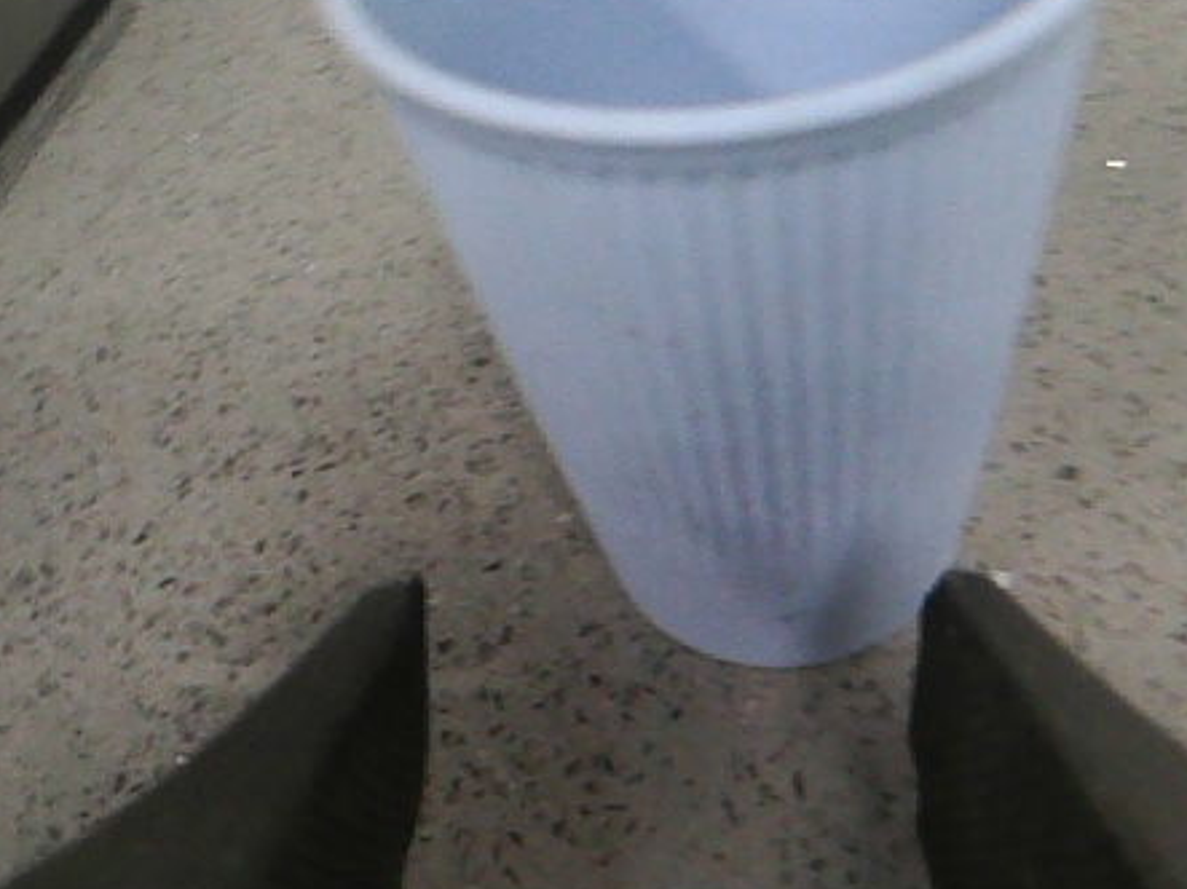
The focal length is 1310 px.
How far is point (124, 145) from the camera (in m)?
0.311
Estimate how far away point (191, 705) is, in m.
0.198
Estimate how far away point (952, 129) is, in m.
0.113
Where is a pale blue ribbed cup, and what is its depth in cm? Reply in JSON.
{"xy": [716, 17], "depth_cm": 17.9}
